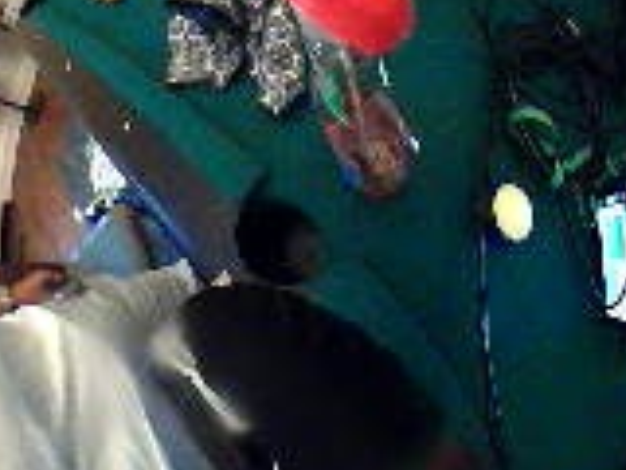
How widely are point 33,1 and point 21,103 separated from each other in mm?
1710

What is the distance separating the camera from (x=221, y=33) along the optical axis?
0.337 m

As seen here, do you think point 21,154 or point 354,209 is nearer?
point 354,209

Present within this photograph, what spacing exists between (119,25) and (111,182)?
2.037 ft

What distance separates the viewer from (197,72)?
388 millimetres

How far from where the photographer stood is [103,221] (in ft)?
2.525

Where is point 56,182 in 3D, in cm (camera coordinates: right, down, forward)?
(-153.5, -35.8, 139.5)

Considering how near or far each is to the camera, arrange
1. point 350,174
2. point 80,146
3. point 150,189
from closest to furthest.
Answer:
1. point 350,174
2. point 150,189
3. point 80,146

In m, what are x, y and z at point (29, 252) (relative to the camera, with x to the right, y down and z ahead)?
(-1.901, 0.127, 1.452)

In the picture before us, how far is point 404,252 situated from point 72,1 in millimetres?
942

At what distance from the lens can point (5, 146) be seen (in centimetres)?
146.0

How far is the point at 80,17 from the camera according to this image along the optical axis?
0.480 m

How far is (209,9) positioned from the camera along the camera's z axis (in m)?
0.298

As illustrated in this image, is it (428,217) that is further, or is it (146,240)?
(146,240)

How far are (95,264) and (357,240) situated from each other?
0.819 meters

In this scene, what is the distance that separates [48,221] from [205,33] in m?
1.828

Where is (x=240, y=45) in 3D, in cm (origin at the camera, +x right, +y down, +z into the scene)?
(-7.2, -24.4, 34.9)

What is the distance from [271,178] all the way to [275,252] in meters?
0.090

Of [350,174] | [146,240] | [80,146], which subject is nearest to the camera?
[350,174]

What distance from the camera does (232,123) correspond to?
0.384 m

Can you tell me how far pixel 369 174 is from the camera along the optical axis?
25.0 centimetres

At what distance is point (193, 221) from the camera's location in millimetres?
355

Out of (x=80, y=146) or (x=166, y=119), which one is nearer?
(x=166, y=119)
